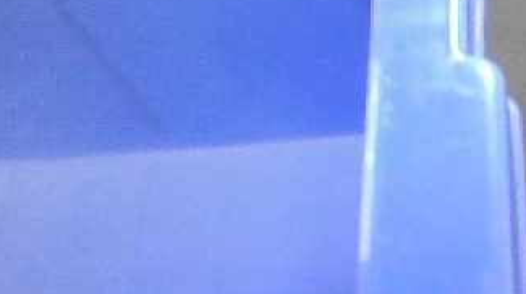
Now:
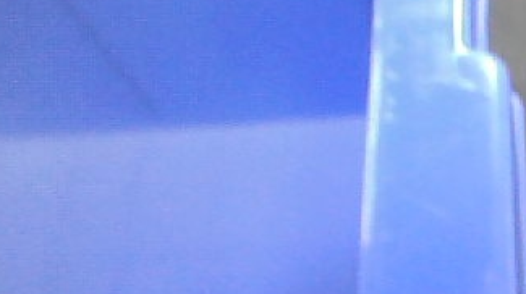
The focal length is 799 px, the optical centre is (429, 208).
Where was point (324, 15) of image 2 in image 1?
[327, 32]
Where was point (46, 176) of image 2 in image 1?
[50, 191]
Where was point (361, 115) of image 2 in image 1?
[360, 125]
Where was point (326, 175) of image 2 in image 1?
[328, 188]
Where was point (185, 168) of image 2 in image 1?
[188, 182]
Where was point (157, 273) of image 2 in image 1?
[162, 287]
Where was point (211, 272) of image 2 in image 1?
[215, 285]
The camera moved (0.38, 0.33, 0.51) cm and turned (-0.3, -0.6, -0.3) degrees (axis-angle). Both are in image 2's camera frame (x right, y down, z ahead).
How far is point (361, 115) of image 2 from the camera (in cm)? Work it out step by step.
In image 1: (360, 125)
Lens distortion: small
Without the rotation = (360, 125) rotated by (0.3, 0.6, 0.3) degrees = (369, 121)
Disparity in x = 369 - 361 = 8 px, too small to triangulate
Depth by eye ≈ 32.6 cm
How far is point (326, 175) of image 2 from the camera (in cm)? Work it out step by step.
In image 1: (328, 188)
Lens distortion: small
Without the rotation = (328, 188) rotated by (0.3, 0.6, 0.3) degrees = (337, 183)
Disparity in x = 337 - 326 = 11 px
Pixels from centre = 337 - 429 = -92 px
Depth = (focal length × move right - pixels from centre × move ahead) / disparity = (799 × 0.38 - (-92) × 0.51) / 11 = (303.62 - (-46.92)) / 11 = 350.54 / 11 = 31.9 cm
